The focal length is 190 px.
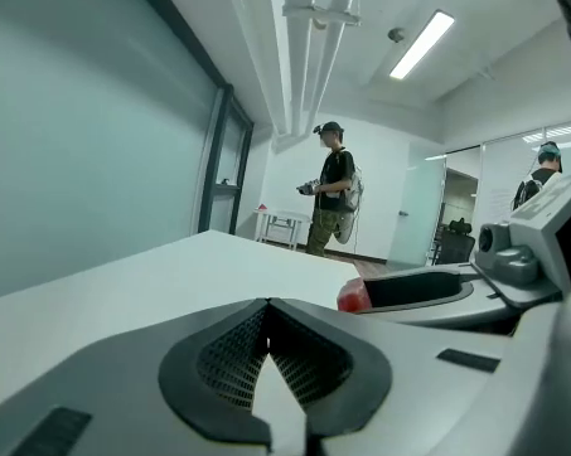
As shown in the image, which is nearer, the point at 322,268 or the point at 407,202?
the point at 322,268

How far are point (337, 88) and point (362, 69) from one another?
22.48 inches

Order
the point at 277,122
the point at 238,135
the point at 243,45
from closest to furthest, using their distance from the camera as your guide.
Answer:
the point at 243,45 < the point at 238,135 < the point at 277,122

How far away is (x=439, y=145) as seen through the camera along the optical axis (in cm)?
298.5

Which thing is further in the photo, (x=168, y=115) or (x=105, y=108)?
(x=168, y=115)

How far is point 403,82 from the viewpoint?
8.460ft

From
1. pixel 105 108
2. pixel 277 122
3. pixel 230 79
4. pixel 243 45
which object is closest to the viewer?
pixel 105 108

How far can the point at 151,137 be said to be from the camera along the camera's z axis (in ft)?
2.509

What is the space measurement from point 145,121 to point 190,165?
1.799 ft

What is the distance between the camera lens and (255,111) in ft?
5.791

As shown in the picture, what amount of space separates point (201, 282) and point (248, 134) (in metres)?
2.221

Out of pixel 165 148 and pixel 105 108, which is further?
pixel 165 148

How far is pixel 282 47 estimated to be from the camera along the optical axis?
1.085 meters

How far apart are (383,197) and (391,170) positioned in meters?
0.499

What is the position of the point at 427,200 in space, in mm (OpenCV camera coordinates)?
(2689, -459, 3164)

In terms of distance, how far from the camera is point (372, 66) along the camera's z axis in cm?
231.7

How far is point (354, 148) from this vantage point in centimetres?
309.5

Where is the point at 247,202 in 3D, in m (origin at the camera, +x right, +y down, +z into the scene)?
(-0.488, -0.333, 2.404)

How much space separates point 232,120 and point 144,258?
1.766 meters

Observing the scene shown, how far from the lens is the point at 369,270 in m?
3.052

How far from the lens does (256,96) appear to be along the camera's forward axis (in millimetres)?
1424

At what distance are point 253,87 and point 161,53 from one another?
2.672ft

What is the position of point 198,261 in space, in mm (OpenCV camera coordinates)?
(-228, 91, 471)
